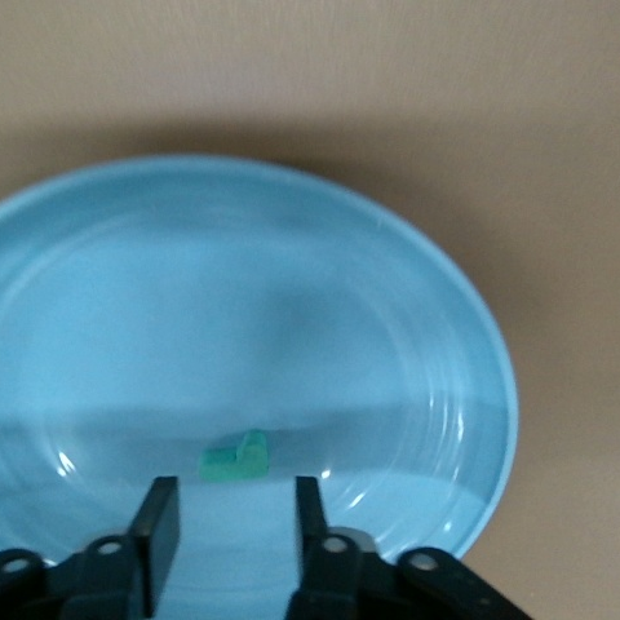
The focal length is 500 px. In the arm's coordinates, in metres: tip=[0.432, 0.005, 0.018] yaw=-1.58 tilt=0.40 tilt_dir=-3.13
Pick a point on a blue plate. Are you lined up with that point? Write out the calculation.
Blue plate: at (140, 313)
Going straight down, the gripper lands at: (236, 473)
Error right in the picture ≈ -0.028 m
Error up in the picture ≈ 0.060 m
Picture right, in the arm's axes = (cos(yaw), sin(yaw)) = (cos(-1.58), sin(-1.58)) = (-0.009, -1.000)
Picture up, in the arm's axes = (-sin(yaw), cos(yaw)) = (1.000, -0.009)
Move = error right * picture right + error up * picture up = -0.028 * (-0.009, -1.000) + 0.060 * (1.000, -0.009) = (0.060, 0.027) m
Goal = tip + move = (0.432, 0.005) + (0.060, 0.027) = (0.492, 0.032) m
Distance to move = sqrt(0.060^2 + 0.027^2) = 0.066 m
Lined up (within 0.02 m)? 0.066 >= 0.02, so no
